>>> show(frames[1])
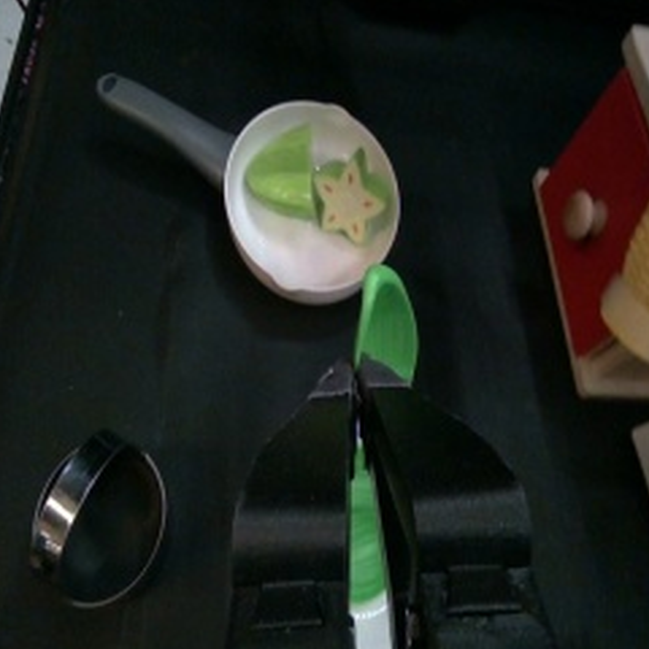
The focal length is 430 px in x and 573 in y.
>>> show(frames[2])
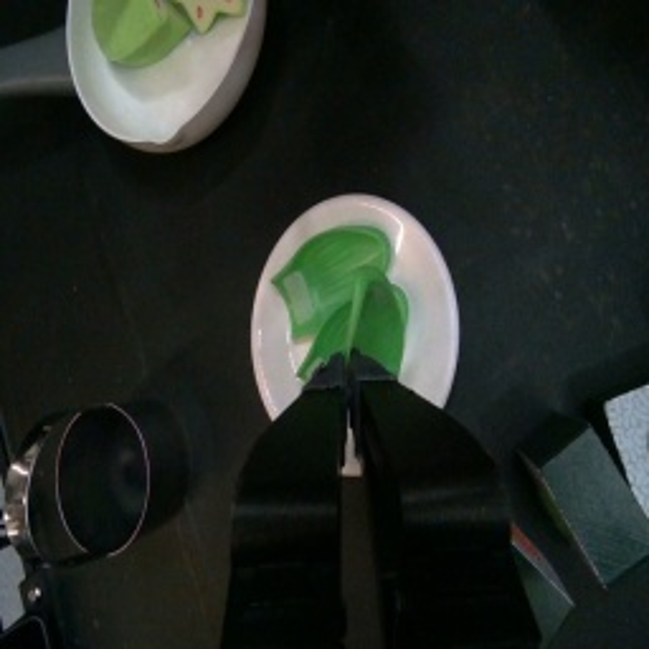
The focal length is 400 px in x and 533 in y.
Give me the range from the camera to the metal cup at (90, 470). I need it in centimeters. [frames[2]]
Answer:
It's roughly 19.2 centimetres from the lens.
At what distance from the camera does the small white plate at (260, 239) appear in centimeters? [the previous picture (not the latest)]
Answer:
Roughly 30.0 centimetres from the viewpoint.
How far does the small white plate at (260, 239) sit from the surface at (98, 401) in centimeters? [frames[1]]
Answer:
It's about 12.8 centimetres.
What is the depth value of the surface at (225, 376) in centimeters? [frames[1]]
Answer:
Close to 26.4 centimetres.
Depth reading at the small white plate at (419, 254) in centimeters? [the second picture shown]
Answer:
18.7 centimetres or so.
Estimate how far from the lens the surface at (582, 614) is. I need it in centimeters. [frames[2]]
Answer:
Estimated at 16.3 centimetres.
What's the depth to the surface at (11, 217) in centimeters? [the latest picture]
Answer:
I'd say 26.8 centimetres.
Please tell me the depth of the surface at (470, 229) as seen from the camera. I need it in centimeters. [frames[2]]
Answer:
Estimated at 18.9 centimetres.
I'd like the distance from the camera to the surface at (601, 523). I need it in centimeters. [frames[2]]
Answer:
Its depth is about 14.3 centimetres.
